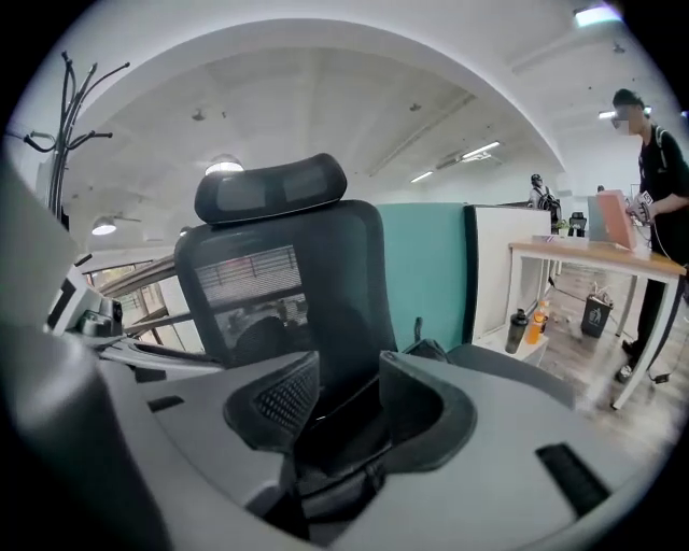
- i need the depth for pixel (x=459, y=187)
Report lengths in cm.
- Around 440.1 centimeters.
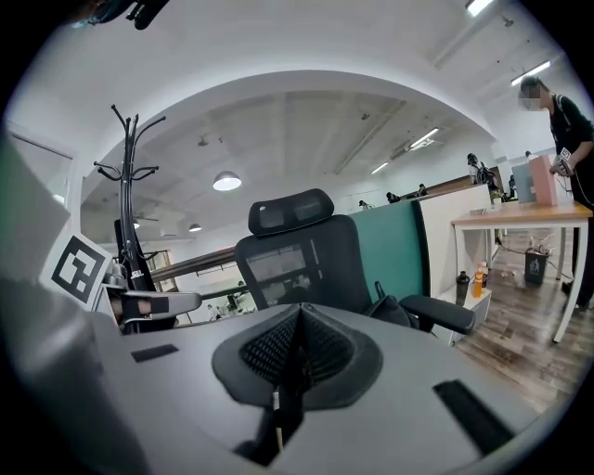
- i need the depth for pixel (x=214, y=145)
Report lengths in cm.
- Around 252.5 centimeters.
